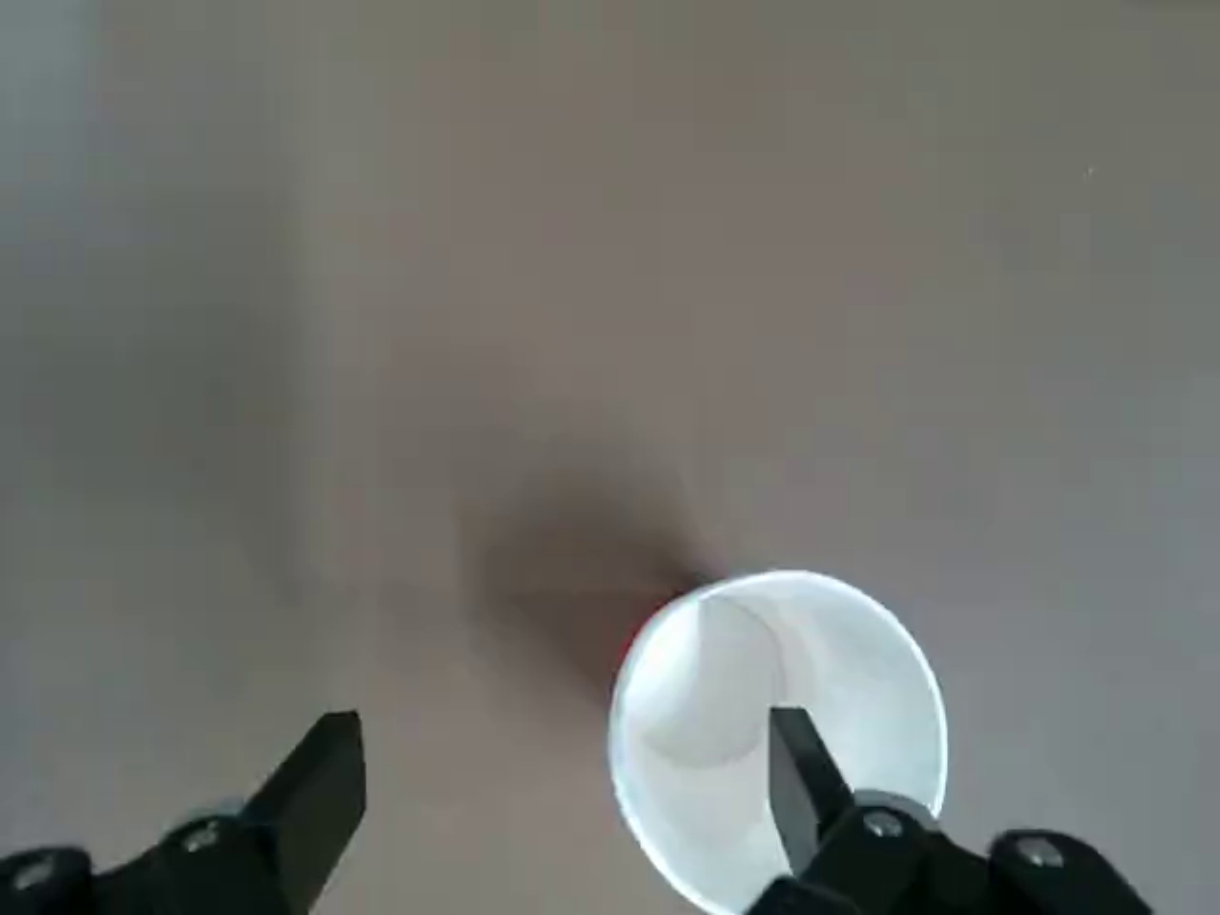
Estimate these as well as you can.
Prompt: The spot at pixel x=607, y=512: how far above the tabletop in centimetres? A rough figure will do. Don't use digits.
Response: Zero centimetres

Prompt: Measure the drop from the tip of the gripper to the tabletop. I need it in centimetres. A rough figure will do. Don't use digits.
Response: Eight centimetres

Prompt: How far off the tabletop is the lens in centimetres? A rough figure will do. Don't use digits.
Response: Twenty-four centimetres

